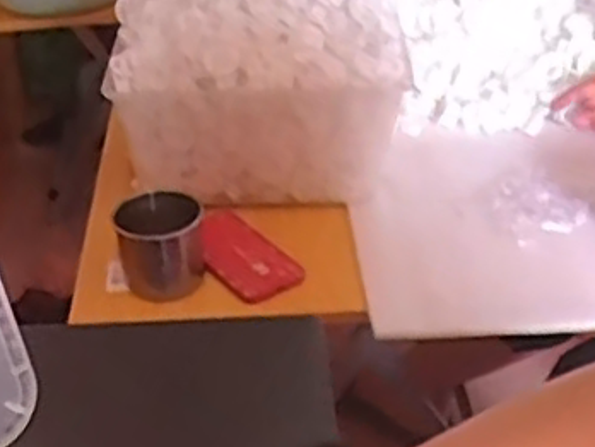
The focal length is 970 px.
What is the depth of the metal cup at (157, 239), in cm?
93.8
